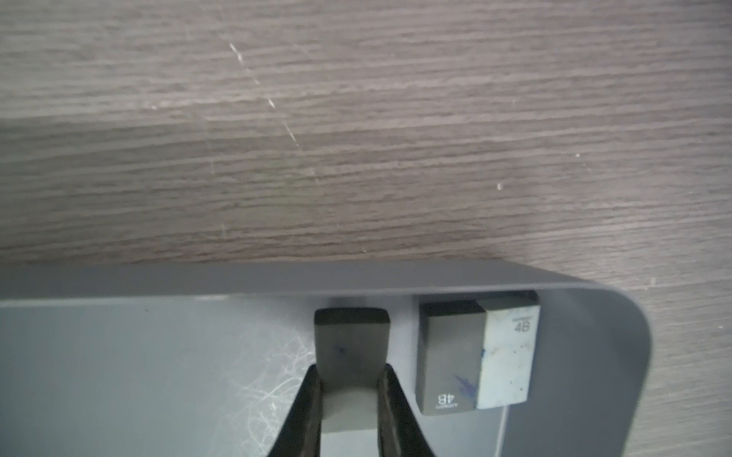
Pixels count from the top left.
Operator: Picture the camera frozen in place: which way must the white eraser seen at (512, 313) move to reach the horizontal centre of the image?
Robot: left
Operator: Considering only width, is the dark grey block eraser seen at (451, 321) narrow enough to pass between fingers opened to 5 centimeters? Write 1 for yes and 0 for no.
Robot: 1
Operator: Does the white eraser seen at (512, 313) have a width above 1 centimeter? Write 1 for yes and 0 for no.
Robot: 1
